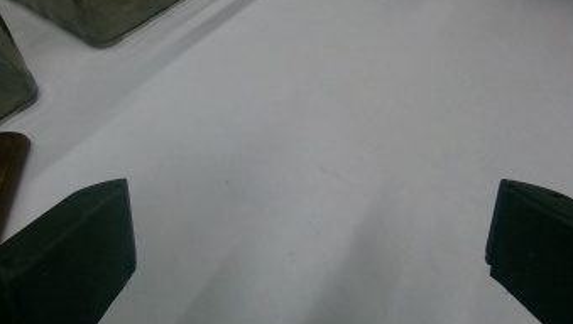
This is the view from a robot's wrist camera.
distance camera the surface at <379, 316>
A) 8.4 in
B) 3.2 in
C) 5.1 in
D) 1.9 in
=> C)
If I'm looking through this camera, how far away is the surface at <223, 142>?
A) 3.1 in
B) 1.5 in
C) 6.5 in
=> C)
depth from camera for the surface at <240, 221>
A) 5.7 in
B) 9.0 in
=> A)
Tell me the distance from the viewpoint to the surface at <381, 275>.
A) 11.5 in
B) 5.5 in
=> B)
